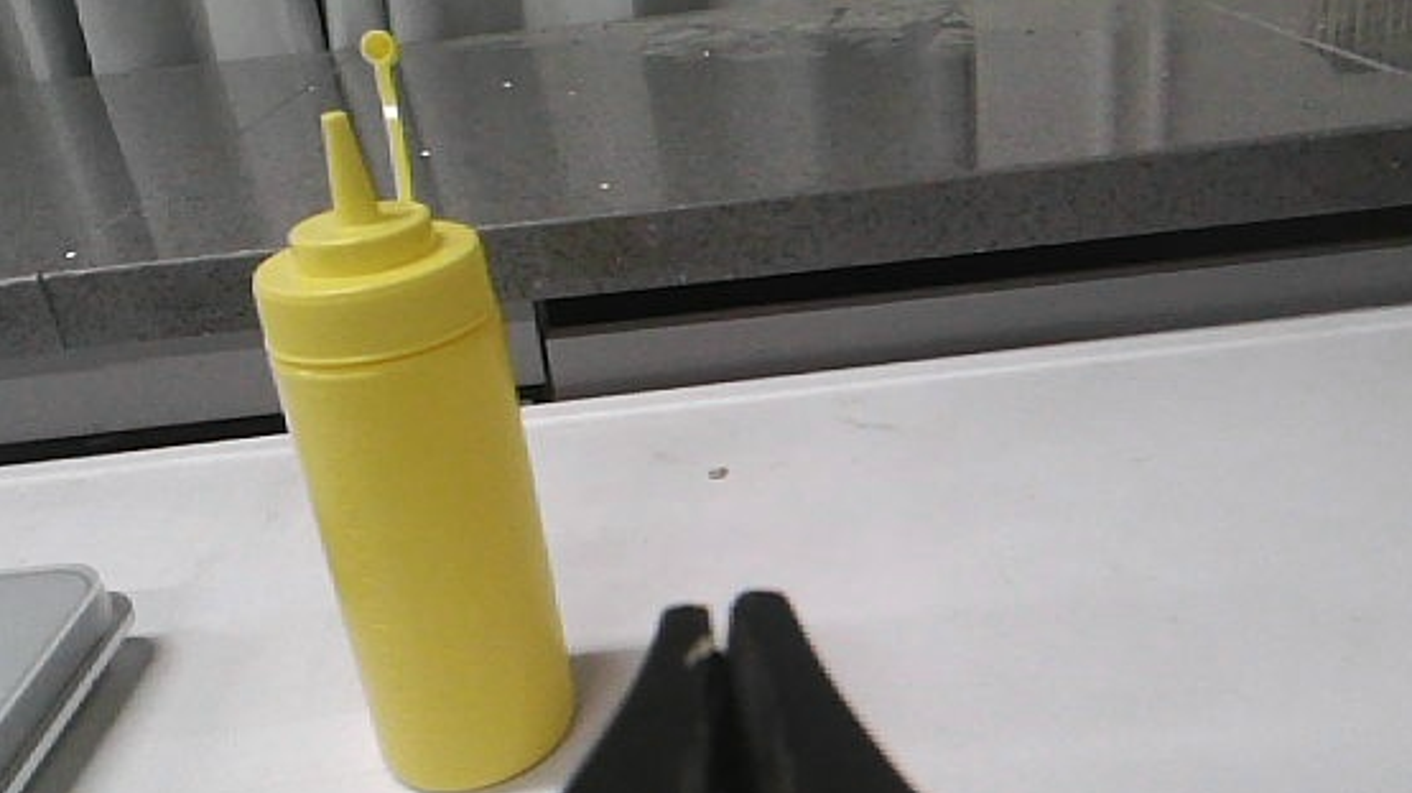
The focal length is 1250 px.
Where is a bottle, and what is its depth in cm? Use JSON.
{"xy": [381, 317], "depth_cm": 31.4}
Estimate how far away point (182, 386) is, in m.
0.625
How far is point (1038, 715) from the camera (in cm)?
38.3
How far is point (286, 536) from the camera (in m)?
0.534
